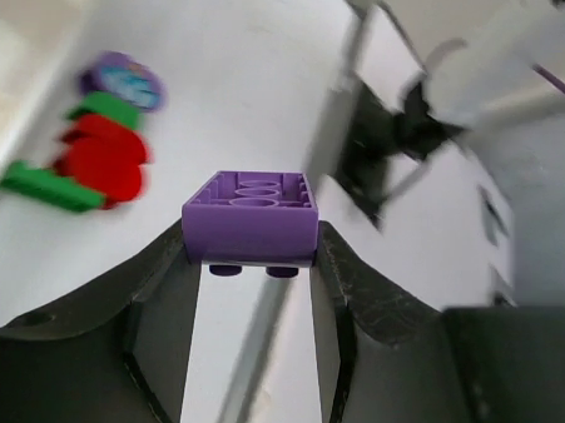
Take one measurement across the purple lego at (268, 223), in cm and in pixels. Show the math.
Actual span ≈ 3.2 cm
Edge pixels: (181, 222), (317, 225)
Span in the image = √((317 - 181)² + (225 - 222)²) = 136 px
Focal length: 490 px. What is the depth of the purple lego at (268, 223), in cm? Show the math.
Distance from the camera = focal length × actual span / span in the image = 490 × 3.2 / 136 = 11.5 cm
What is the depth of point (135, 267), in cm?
10.3
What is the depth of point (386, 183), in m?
0.71
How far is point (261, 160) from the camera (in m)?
0.53
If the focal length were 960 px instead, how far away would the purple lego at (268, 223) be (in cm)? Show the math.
Distance from the camera = focal length × actual span / span in the image = 960 × 3.2 / 136 = 22.6 cm
